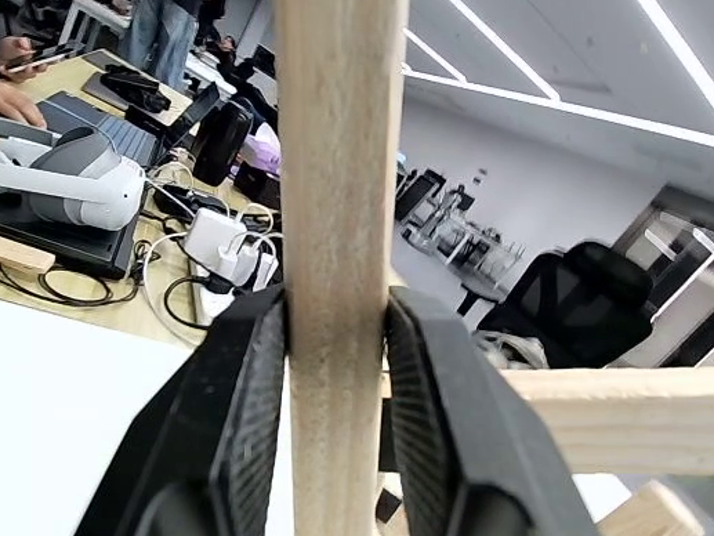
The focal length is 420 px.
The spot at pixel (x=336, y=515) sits 10.7 centimetres from the camera.
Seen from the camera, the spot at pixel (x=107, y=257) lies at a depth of 50.3 centimetres.
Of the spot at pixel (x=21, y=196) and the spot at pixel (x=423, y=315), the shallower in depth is the spot at pixel (x=423, y=315).
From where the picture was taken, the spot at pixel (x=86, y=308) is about 44.7 centimetres away.
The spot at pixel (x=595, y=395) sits 11.4 centimetres from the camera.
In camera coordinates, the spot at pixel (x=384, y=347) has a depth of 9.4 centimetres.
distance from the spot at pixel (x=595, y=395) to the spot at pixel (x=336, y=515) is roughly 7.7 centimetres
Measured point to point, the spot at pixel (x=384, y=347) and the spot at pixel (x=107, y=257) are 51.6 centimetres apart.
